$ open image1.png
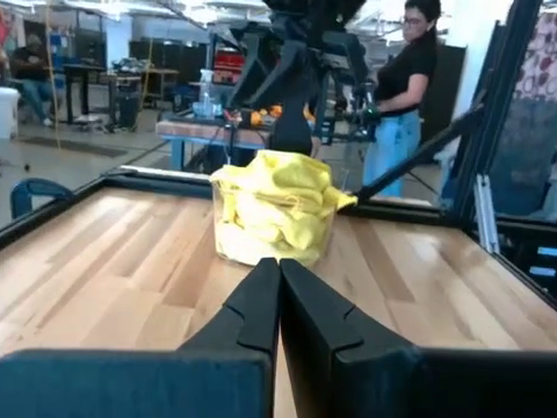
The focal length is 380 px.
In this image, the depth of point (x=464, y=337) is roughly 16.8 inches.
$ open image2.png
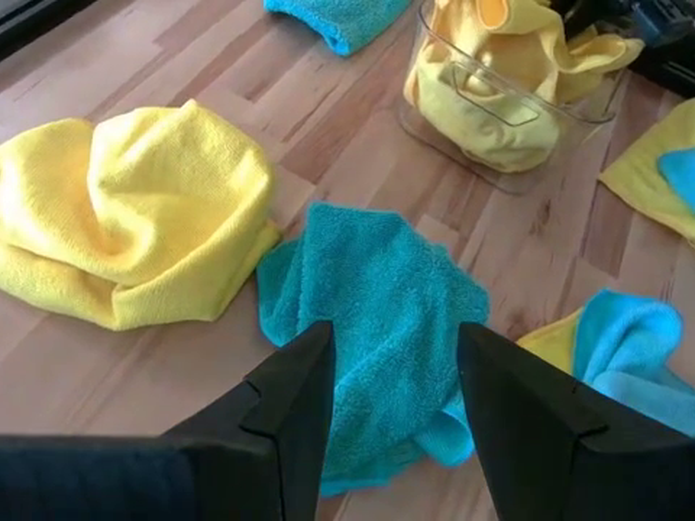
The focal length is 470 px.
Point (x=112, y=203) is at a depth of 11.9 inches.
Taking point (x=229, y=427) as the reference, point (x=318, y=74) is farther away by 15.5 inches.
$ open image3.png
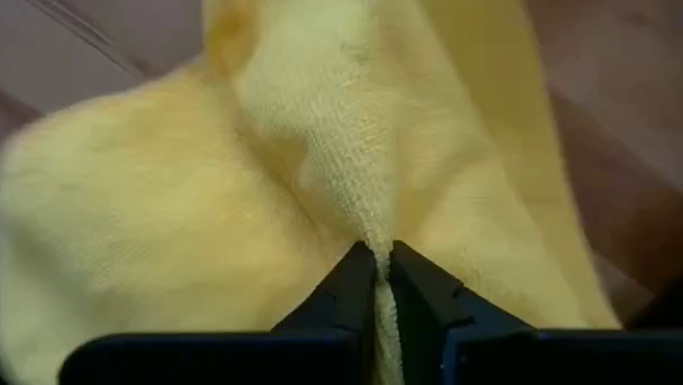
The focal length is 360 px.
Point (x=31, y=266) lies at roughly 4.9 inches from the camera.
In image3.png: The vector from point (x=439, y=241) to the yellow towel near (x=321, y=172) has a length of 1.7 inches.
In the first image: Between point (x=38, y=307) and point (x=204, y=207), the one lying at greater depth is point (x=204, y=207).
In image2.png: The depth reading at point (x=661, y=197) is 17.8 inches.
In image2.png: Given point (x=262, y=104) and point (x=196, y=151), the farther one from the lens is point (x=262, y=104).
